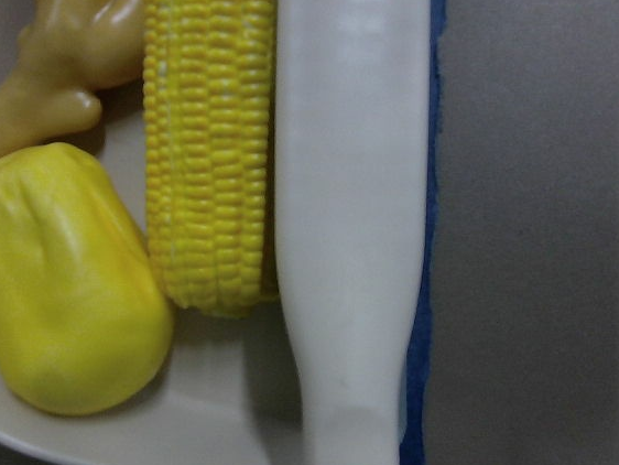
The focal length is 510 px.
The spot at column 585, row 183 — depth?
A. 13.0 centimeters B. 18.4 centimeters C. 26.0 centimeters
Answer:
B
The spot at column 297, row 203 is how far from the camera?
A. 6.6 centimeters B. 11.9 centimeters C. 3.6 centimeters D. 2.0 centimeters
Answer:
B
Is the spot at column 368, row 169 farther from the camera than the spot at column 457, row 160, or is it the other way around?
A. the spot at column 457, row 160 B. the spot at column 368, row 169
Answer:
A
